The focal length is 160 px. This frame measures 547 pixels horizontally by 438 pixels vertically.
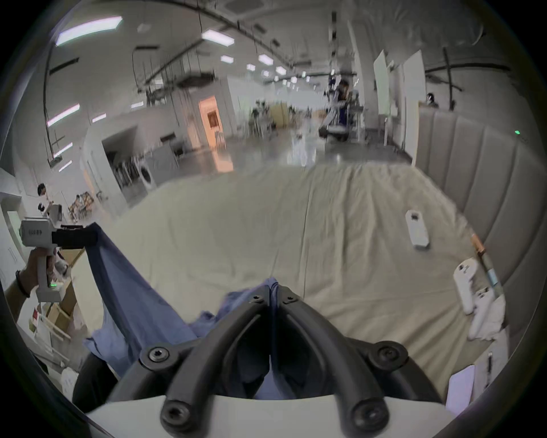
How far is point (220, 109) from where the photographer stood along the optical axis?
5850mm

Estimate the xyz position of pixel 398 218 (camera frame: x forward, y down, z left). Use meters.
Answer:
(0.393, -0.002, -0.375)

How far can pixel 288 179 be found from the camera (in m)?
0.726

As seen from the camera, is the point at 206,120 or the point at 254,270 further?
the point at 206,120

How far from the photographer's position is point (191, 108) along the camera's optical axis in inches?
229.49

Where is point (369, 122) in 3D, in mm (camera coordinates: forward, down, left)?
(3800, -2931, -2901)

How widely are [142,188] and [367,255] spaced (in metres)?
5.188

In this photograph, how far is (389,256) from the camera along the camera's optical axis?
30.9cm

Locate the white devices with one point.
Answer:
[417,229]

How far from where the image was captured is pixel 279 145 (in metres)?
3.816

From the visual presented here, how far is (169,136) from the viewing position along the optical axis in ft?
18.982

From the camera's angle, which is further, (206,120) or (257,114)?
(206,120)

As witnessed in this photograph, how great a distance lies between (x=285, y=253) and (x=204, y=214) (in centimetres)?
38.9

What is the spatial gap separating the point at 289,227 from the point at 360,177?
0.429m

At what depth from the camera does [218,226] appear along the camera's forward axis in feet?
1.728

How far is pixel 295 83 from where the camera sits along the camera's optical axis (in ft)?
16.553

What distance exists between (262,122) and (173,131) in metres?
4.319

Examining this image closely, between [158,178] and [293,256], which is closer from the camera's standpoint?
[293,256]
